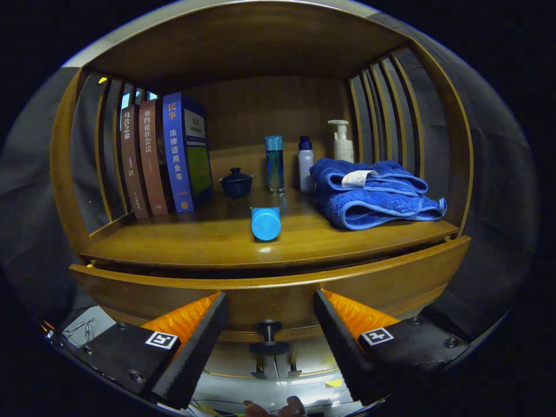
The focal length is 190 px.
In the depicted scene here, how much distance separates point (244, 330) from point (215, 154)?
19.54 inches

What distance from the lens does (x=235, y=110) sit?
1.502 feet

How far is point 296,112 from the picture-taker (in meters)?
0.47

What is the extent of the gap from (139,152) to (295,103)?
0.43m

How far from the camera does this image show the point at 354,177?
23.4 centimetres

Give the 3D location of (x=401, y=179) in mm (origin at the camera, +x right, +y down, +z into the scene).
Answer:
(196, -55, 254)

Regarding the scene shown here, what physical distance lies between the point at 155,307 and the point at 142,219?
259 mm

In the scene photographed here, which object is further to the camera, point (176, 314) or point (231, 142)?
point (231, 142)

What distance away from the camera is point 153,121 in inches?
10.66

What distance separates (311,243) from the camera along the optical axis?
0.674ft

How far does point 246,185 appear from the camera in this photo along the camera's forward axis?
415 millimetres

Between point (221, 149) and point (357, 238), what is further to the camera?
point (221, 149)

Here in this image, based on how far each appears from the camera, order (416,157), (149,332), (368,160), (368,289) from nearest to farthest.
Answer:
(149,332), (368,289), (416,157), (368,160)

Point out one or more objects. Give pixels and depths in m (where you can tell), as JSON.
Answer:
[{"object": "tall blue bottle", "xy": [274, 165]}, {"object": "drawer", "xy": [270, 296], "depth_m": 0.127}, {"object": "white bottle", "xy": [305, 165]}, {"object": "countertop", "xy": [219, 240], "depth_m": 0.221}, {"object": "small dark lidded cup", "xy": [236, 182], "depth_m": 0.399}, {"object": "blue-capped cylinder", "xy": [265, 223], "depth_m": 0.207}]

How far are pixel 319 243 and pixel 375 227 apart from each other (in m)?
0.09

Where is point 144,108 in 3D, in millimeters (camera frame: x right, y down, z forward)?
(-261, -234, 254)

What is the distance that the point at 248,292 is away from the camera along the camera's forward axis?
0.412 feet

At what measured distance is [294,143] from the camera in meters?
0.51
